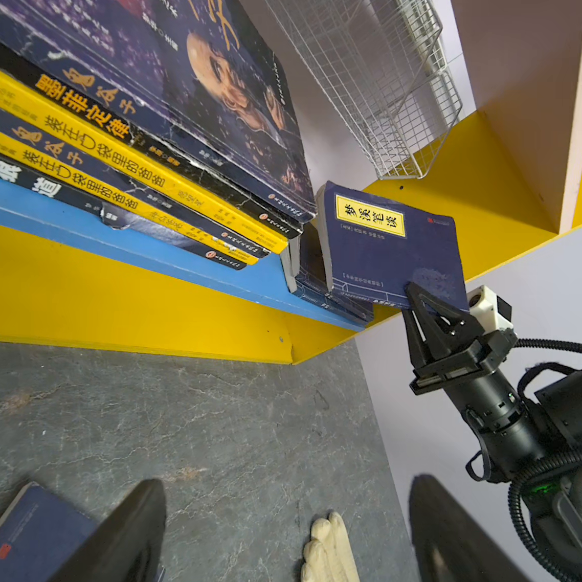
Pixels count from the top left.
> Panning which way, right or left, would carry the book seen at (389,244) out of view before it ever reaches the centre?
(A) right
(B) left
(B) left
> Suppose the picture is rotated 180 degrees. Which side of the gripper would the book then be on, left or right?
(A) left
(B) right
(A) left
